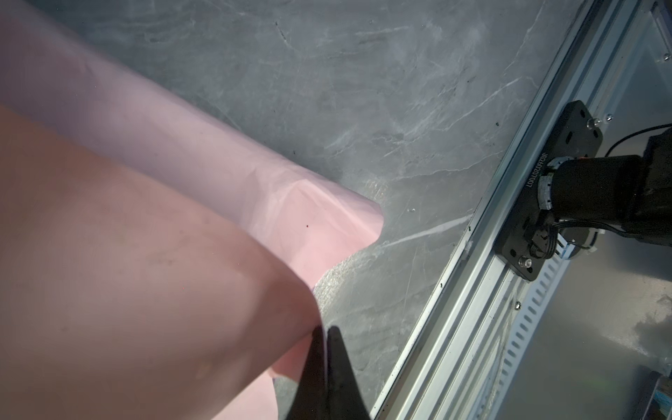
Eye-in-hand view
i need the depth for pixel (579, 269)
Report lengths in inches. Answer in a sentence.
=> The z-distance from the camera to pixel (579, 269) is 12.2 in.
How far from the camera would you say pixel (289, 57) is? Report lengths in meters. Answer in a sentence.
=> Pixel (289, 57) sits 0.179 m from the camera.
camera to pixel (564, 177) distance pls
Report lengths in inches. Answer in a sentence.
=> The range from the camera to pixel (564, 177) is 9.6 in.
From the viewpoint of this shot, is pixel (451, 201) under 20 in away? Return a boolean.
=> True
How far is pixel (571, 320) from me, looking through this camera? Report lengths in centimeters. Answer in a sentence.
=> The estimated depth of pixel (571, 320) from the camera is 31.2 cm.
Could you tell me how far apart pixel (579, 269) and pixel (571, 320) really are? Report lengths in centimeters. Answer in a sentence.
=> As the crow flies, pixel (579, 269) to pixel (571, 320) is 6.4 cm.
